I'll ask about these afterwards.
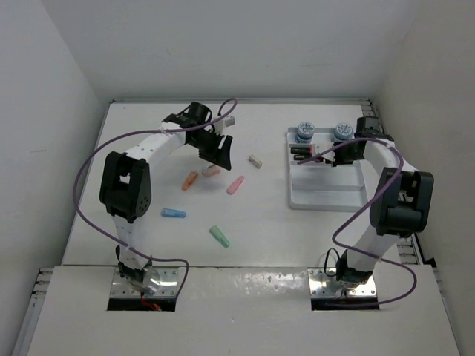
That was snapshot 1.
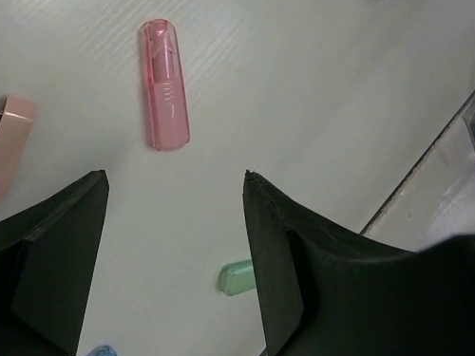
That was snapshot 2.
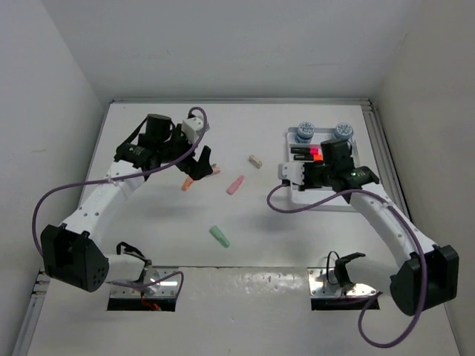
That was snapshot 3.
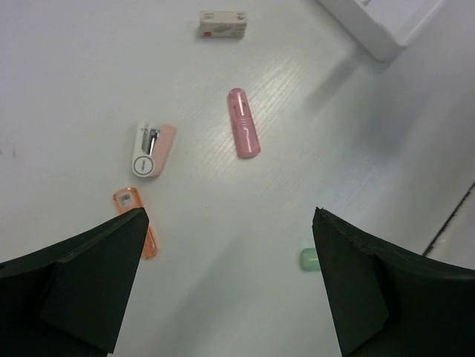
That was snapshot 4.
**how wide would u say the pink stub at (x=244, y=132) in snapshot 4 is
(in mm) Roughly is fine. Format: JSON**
{"estimate_mm": 27}

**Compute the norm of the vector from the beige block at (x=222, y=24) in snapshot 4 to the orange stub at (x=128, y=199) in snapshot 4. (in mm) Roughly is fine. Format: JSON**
{"estimate_mm": 228}

